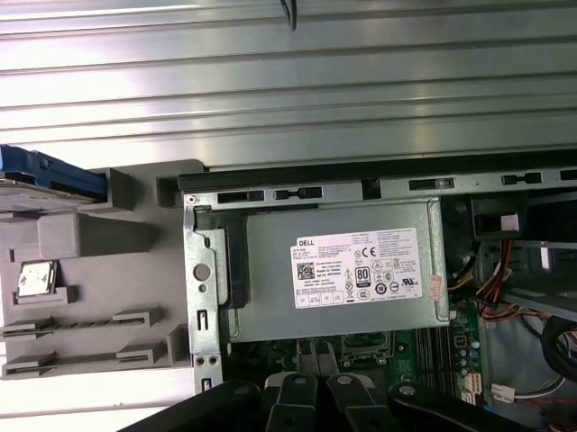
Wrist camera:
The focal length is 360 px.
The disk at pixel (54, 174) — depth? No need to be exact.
26 cm
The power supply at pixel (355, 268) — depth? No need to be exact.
22 cm
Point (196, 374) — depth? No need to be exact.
20 cm
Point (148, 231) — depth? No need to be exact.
37 cm
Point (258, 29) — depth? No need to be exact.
38 cm
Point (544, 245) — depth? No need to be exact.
28 cm
